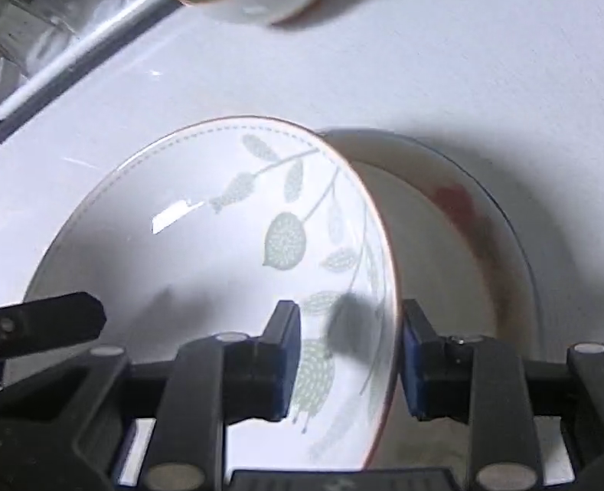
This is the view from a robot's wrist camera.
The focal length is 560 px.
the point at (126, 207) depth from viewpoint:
21.7cm
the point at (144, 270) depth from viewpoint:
21.7cm
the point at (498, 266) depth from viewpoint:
20.4cm
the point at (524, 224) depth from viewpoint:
24.0cm
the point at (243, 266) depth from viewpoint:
20.0cm
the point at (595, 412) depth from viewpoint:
6.9cm
